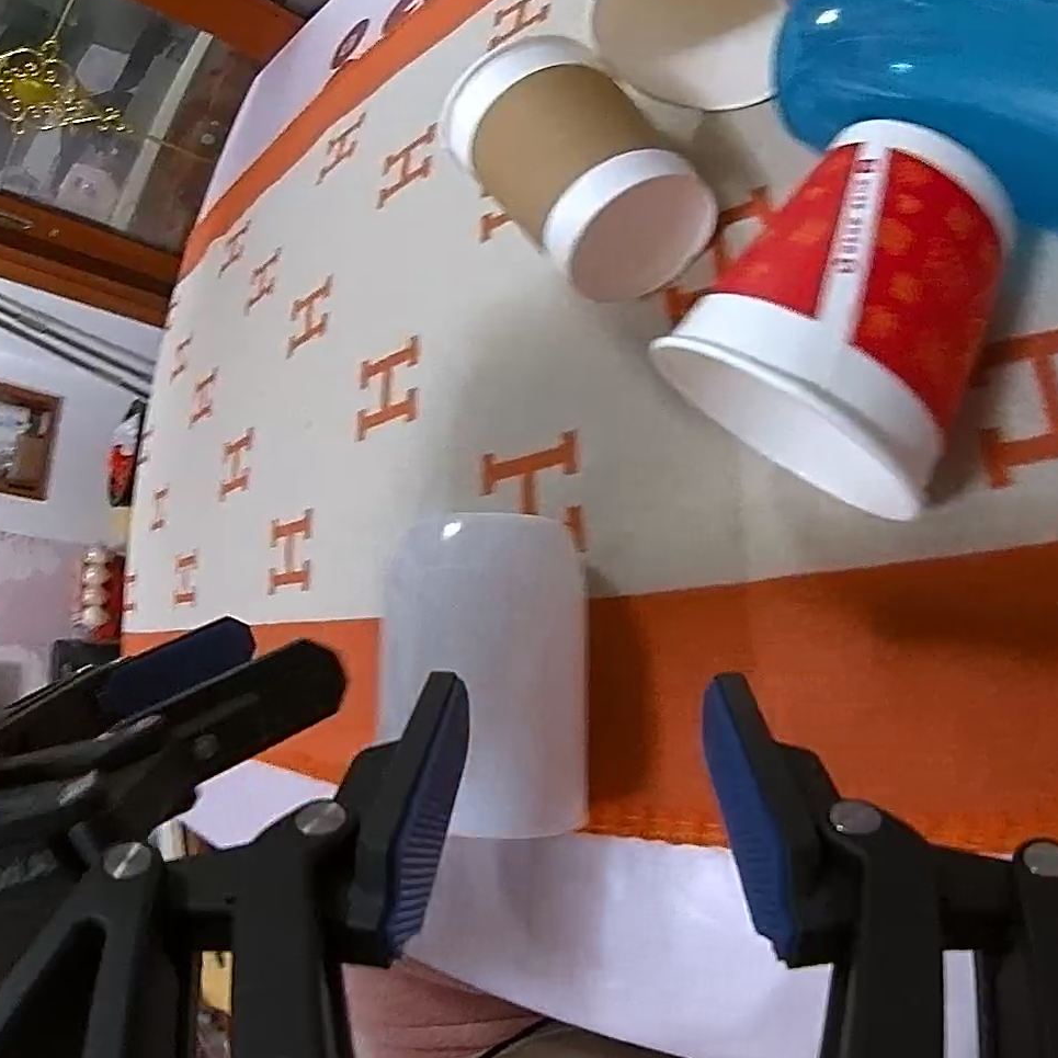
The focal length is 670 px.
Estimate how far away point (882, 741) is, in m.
0.153
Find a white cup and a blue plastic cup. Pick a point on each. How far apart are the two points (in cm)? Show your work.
White cup: pixel (487, 599), depth ≈ 18.1 cm
Blue plastic cup: pixel (1042, 79), depth ≈ 10.1 cm
Gap across the image ≈ 17.8 cm
Depth gap = 18.1 - 10.1 = 8.0 cm
Total distance = √(gap across the image² + depth gap²) = √(17.8² + 8.0²) = 19.5 cm
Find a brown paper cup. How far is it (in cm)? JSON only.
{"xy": [542, 128], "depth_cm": 18.3}
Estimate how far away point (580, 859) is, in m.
0.201
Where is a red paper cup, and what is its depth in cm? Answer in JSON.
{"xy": [834, 351], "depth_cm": 11.4}
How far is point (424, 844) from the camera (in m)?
0.083
